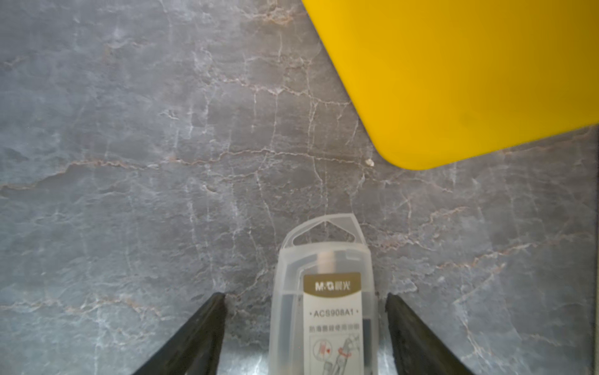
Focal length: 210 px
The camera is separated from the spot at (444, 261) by 11cm.
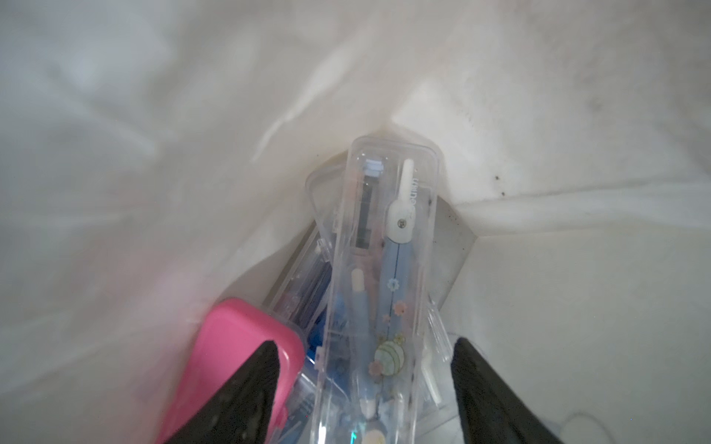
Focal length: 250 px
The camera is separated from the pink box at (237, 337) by 11cm.
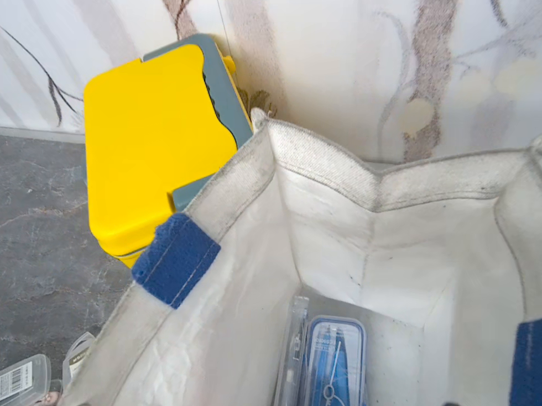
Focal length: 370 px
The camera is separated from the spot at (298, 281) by 35cm.
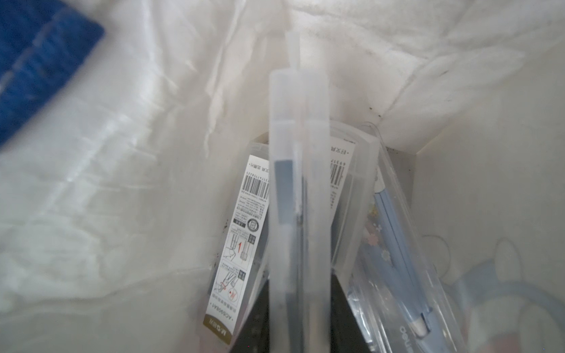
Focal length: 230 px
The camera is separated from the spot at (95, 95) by 7cm.
